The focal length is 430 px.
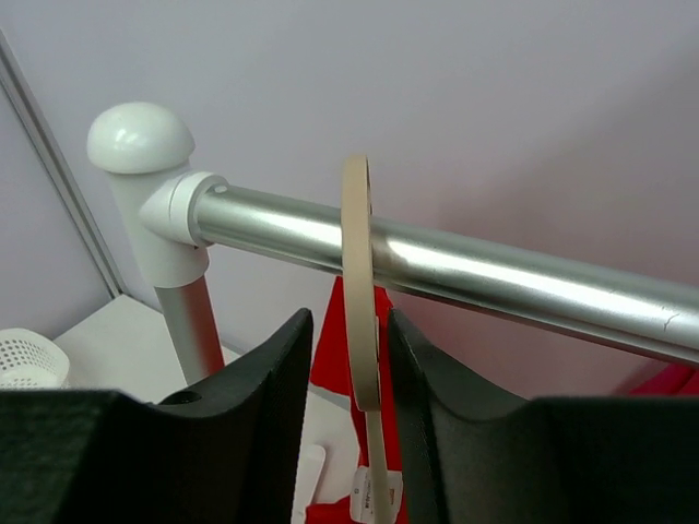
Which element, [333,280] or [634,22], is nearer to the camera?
[634,22]

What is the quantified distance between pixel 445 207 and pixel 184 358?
28.6 cm

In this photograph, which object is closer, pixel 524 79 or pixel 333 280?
pixel 524 79

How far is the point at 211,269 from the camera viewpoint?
0.70 m

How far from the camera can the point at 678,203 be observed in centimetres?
30.6

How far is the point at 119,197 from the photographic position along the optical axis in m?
0.14

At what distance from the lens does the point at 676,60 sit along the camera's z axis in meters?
0.26

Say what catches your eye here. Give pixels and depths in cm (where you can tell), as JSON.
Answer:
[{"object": "rail", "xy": [493, 280], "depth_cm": 11.0}, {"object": "t-shirt", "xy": [329, 349]}, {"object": "pale wooden hanger", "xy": [358, 273]}]

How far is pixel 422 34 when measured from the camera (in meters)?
0.33

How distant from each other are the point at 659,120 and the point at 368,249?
11.25 inches

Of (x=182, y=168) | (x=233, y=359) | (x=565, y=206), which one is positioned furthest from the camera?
(x=233, y=359)

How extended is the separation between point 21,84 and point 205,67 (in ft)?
1.45

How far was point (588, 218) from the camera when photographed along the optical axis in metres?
0.34

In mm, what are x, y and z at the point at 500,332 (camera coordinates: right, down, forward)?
(158, 73, 459)

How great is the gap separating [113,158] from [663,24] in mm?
314

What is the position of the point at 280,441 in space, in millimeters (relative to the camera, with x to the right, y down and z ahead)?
(-13, 30, 73)

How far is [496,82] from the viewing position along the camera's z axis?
12.75 inches

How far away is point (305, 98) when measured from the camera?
0.42m
